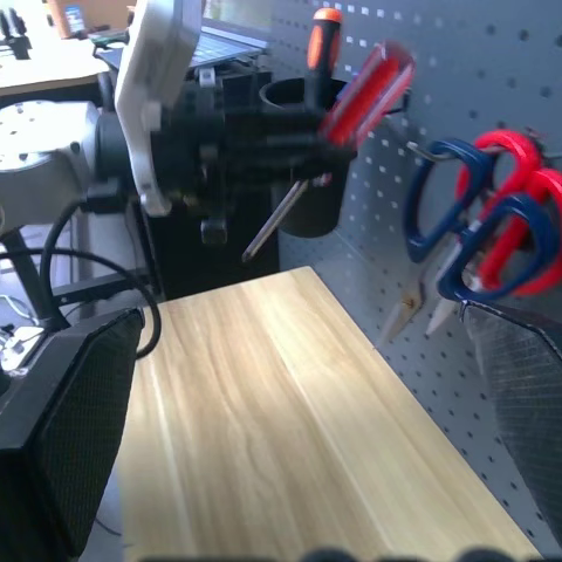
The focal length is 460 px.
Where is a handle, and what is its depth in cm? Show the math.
Position in the image: (328, 20)
Edge pixels: (307, 57), (336, 60)
Size in the image = √((336 − 307)² + (60 − 57)²) = 29 px
Actual size ≈ 2.2 cm
Depth = focal length × actual size ÷ size in the image = 460 × 2.2 ÷ 29 = 34.9 cm
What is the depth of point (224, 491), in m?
0.381
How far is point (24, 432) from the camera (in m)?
0.061
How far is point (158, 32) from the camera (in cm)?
18.5
